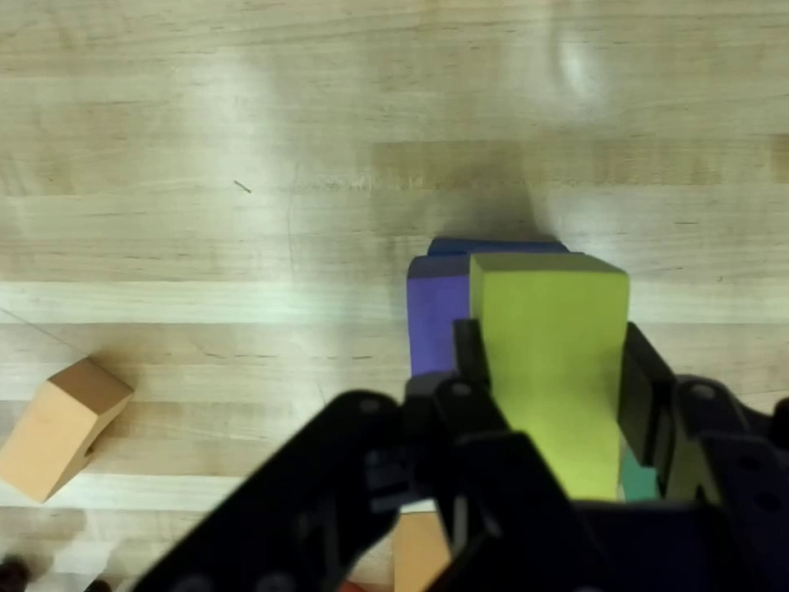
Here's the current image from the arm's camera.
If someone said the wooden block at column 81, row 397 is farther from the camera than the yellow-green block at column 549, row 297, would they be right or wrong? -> Right
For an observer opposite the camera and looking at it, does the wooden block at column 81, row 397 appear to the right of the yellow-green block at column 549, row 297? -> Yes
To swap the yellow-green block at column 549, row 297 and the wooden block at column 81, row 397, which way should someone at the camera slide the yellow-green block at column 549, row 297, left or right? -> Left
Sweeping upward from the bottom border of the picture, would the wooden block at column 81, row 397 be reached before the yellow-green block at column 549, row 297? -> Yes
